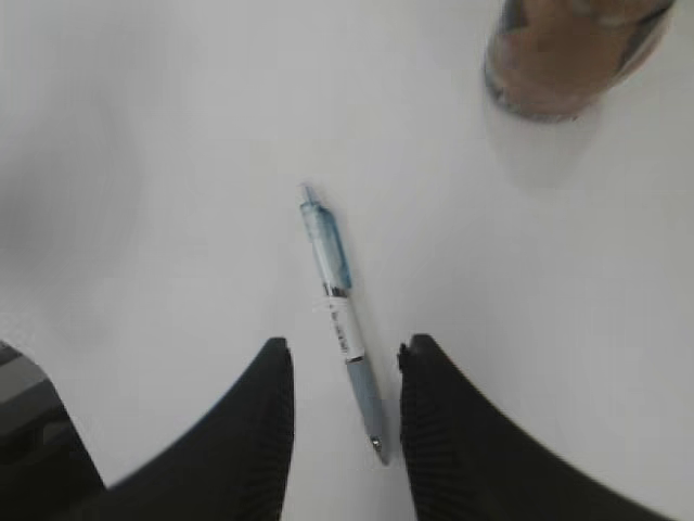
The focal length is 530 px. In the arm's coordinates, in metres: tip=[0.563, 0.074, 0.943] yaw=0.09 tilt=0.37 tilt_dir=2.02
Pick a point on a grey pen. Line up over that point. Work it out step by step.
Grey pen: at (319, 221)
Going straight down, the gripper lands at: (379, 265)
Error right in the image ≈ -0.031 m
Error up in the image ≈ 0.023 m
Image right, in the arm's axes = (cos(yaw), sin(yaw)) = (cos(0.09), sin(0.09)) = (0.996, 0.090)
Image up, in the arm's axes = (-sin(yaw), cos(yaw)) = (-0.090, 0.996)
Move = error right × image right + error up × image up = -0.031 × (0.996, 0.090) + 0.023 × (-0.090, 0.996) = (-0.033, 0.020) m
Target = tip + move = (0.563, 0.074) + (-0.033, 0.020) = (0.530, 0.094) m
Distance to move = √((-0.033)² + 0.020²) = 0.039 m
Already lined up (within 0.02 m)? 0.039 ≥ 0.02, so no
